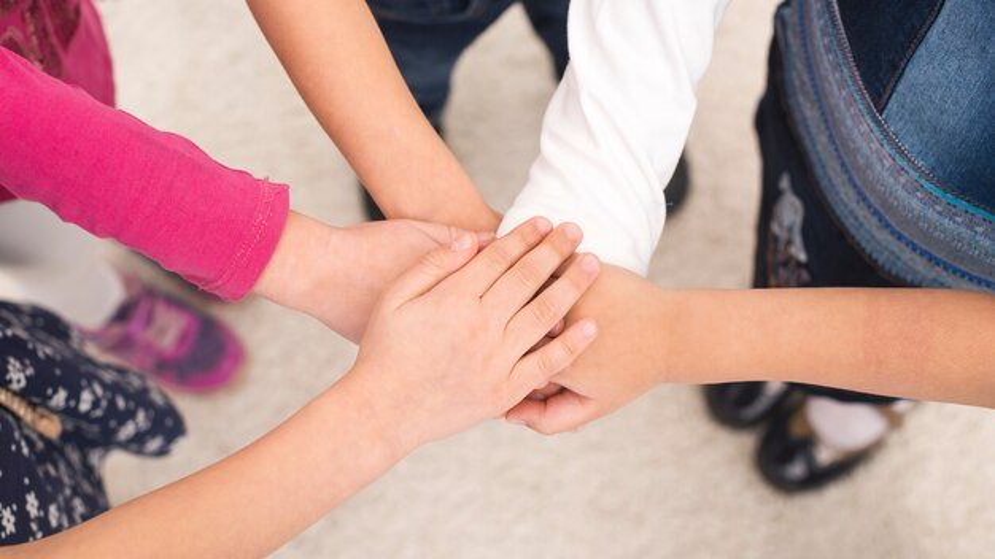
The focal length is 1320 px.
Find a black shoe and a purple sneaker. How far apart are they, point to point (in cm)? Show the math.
Black shoe: at (801, 454), depth ≈ 134.9 cm
Purple sneaker: at (170, 340), depth ≈ 137.5 cm
Offset in the image plane ≈ 66.1 cm
Depth offset = 137.5 - 134.9 = 2.6 cm
Total distance = √(offset in the image plane² + depth offset²) = √(66.1² + 2.6²) = 66.2 cm
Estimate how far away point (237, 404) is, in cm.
142.6
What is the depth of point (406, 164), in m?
1.015
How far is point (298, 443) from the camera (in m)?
0.949
